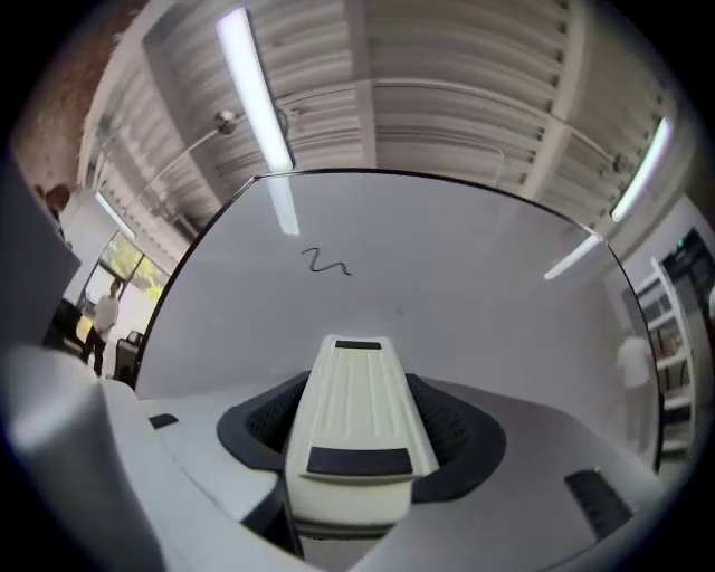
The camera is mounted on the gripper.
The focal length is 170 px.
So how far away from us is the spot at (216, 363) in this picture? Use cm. 13.1 cm
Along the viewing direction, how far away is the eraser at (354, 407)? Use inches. 2.7 in
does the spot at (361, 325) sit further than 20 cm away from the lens no
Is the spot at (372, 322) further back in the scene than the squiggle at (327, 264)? no
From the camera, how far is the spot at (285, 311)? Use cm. 15.9 cm
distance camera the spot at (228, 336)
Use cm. 14.5 cm
